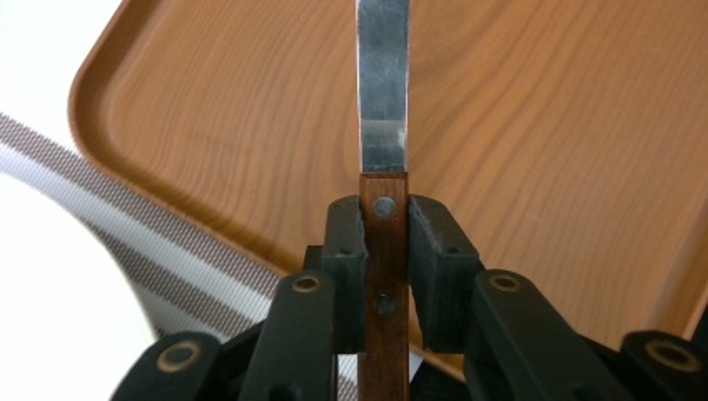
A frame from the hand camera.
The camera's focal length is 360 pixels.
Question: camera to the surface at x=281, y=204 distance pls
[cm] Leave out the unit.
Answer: 15.3

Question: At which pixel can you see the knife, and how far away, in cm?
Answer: x=381, y=109, 9.3 centimetres

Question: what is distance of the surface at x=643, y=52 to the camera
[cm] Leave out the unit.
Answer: 15.8

